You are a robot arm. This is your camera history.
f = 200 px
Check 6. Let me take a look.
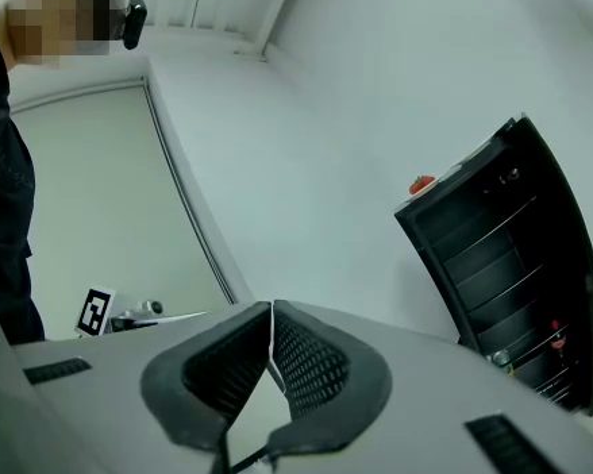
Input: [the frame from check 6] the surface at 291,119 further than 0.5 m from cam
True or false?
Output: True.
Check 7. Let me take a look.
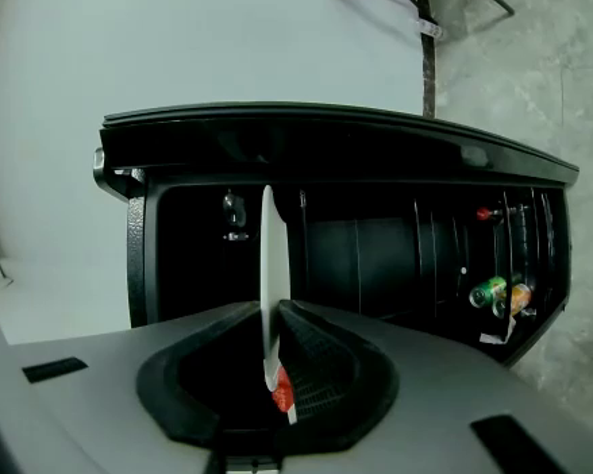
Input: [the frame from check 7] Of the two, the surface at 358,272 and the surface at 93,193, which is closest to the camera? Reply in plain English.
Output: The nearer one is the surface at 358,272.
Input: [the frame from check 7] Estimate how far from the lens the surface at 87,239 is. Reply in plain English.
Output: Approximately 0.66 m.
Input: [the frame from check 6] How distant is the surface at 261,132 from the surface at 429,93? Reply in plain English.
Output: About 0.93 m, straight-line.
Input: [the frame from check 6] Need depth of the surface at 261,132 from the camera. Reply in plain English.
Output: Approximately 0.98 m.
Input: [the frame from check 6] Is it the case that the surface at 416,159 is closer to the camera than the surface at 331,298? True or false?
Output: False.
